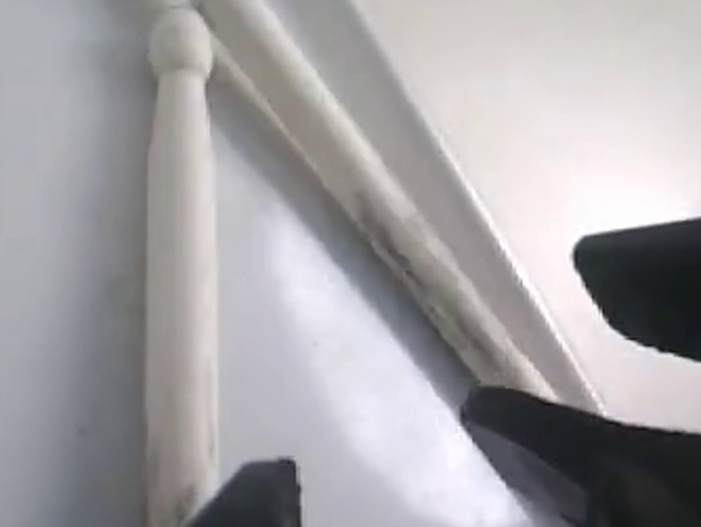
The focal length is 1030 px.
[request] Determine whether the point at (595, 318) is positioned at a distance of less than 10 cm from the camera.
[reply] No.
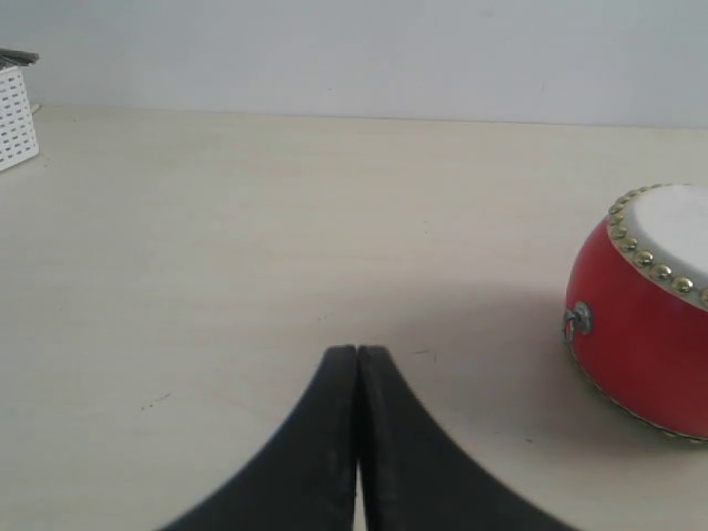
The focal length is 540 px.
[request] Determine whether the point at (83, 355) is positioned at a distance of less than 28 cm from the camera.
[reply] No.
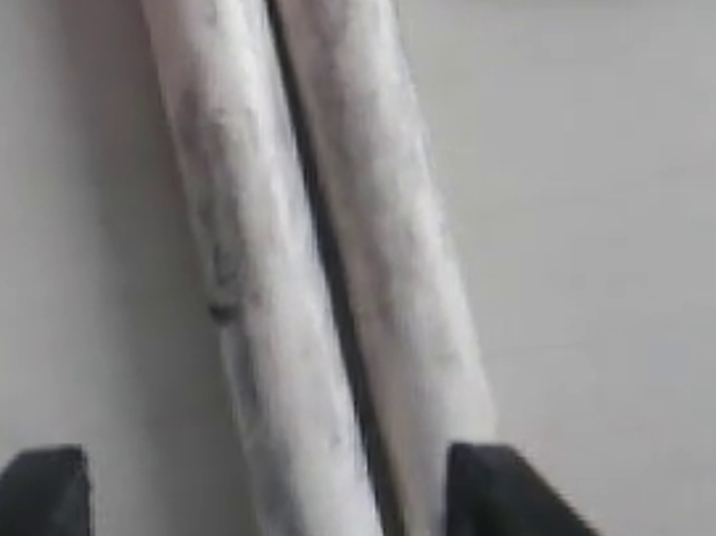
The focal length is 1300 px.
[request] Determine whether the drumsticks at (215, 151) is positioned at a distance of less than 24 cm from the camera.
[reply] Yes.
